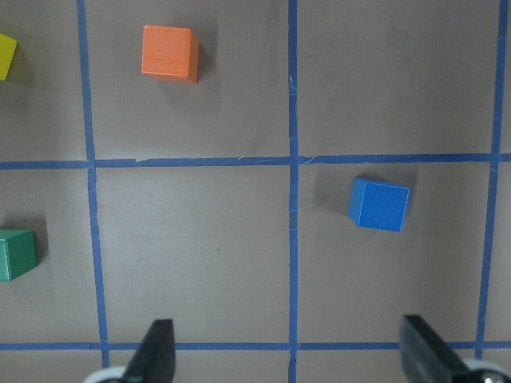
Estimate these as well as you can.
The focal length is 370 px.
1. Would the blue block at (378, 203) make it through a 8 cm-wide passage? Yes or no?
Yes.
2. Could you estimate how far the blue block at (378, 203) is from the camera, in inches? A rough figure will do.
16 in.
